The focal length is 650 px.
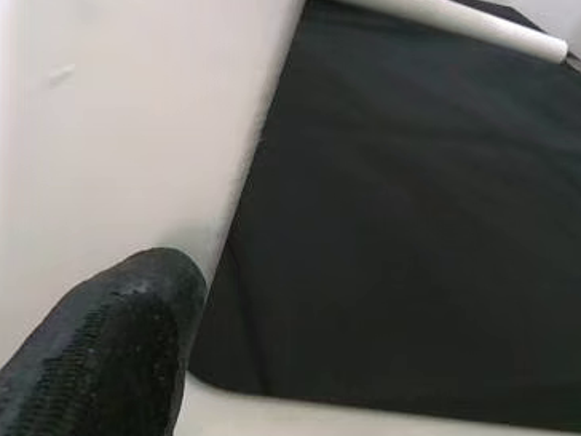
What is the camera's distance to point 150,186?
0.364ft

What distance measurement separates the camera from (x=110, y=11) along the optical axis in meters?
0.097

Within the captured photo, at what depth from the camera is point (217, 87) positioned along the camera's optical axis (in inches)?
4.11

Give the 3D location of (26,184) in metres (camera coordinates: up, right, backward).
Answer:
(0.006, -0.043, -0.109)

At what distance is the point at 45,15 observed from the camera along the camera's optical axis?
9.7cm

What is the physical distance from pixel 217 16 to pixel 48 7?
2.4cm

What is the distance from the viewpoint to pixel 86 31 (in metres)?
0.098

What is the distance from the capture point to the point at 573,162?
500mm

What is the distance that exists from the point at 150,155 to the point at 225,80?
18mm

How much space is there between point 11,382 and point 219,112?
0.053 meters

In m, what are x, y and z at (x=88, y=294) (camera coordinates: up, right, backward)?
(-0.009, -0.024, -0.082)

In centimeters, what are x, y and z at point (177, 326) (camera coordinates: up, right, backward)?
(-1.4, -1.5, -8.7)

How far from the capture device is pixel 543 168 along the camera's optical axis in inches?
18.54

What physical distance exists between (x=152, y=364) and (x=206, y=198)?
0.041 metres

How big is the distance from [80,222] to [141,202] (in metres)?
0.010

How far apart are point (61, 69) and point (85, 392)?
5.3cm

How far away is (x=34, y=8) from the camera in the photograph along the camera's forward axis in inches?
3.82

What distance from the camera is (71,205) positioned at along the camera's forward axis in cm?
11.1
